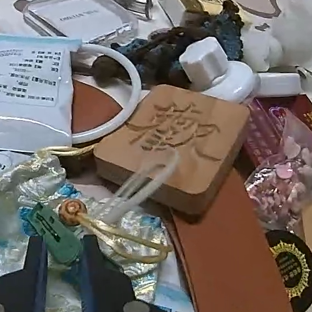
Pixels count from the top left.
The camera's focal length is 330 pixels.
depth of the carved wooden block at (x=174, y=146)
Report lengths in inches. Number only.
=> 6.5
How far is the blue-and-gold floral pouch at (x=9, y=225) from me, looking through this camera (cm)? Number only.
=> 12.3
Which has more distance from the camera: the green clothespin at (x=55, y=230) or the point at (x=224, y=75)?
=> point at (x=224, y=75)
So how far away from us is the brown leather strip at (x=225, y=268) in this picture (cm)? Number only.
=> 14.6
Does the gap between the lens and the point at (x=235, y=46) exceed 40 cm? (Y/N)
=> N
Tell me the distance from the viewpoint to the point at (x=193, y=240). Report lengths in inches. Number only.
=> 6.0
